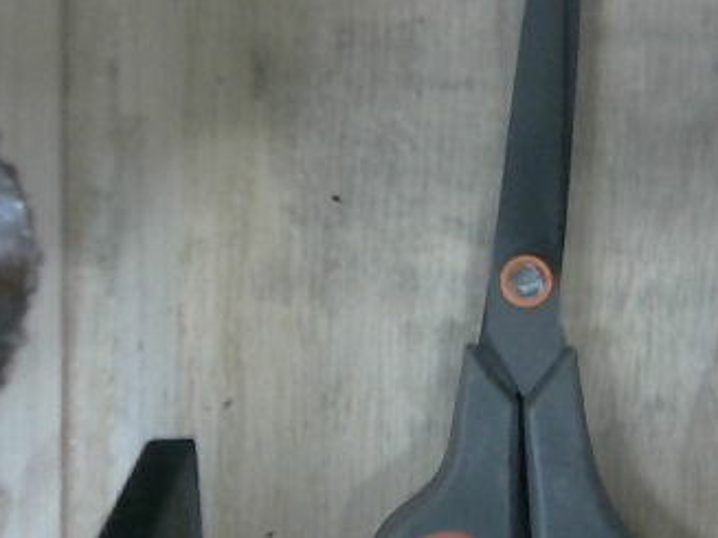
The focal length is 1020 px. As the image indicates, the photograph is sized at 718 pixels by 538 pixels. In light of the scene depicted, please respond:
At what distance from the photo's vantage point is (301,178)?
0.210 m

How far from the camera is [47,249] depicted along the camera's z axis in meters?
0.171

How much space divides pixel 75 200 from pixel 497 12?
89mm

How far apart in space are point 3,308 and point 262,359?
6.4cm

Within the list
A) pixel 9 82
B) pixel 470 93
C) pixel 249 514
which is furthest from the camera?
pixel 249 514

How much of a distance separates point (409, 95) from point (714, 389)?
8.6 centimetres

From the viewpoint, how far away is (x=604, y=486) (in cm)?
21.5

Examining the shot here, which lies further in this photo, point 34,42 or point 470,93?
point 470,93

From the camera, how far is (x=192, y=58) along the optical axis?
207 millimetres

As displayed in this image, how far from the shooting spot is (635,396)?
0.691 ft

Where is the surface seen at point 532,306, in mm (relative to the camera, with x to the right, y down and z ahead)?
(34, 7, 202)

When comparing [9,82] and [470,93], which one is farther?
[470,93]

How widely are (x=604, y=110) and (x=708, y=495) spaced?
83 mm

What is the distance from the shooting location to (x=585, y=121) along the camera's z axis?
7.87 inches

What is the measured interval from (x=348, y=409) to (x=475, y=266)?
4.1cm

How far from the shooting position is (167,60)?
0.198 metres

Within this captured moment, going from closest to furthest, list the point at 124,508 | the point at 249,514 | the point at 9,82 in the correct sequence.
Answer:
the point at 124,508
the point at 9,82
the point at 249,514

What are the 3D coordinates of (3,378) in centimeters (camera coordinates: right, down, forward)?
(-5.7, 1.7, 16.6)

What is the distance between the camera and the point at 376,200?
0.209 meters

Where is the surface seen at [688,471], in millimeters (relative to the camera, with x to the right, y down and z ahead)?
(68, 42, 213)

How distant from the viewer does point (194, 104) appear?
209 millimetres

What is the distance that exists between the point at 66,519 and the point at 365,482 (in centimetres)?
6.5

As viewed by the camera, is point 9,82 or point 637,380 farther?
point 637,380
